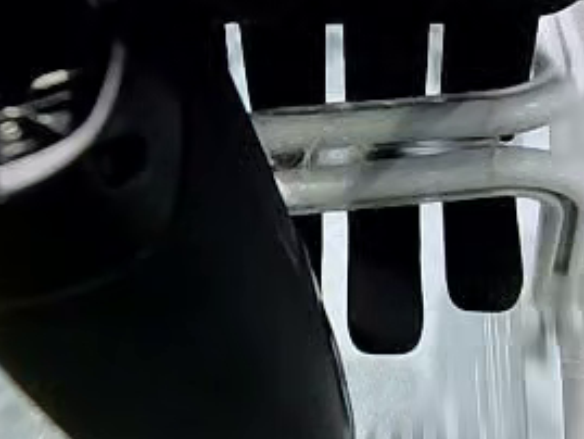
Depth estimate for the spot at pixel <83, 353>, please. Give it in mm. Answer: 63 mm
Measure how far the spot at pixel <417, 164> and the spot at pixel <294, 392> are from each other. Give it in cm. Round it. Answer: 4 cm
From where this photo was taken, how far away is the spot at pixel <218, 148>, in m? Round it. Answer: 0.06 m
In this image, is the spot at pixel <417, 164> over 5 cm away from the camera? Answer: yes
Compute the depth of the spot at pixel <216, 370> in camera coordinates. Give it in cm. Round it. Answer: 7 cm
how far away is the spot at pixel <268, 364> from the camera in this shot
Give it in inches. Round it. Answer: 3 in
